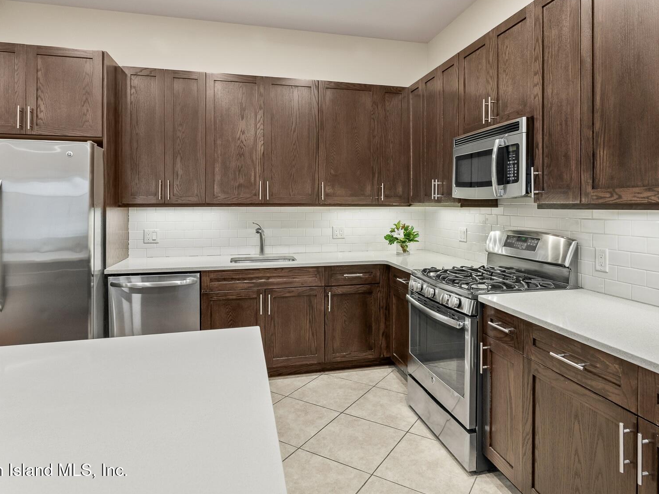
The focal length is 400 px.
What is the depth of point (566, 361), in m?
1.466
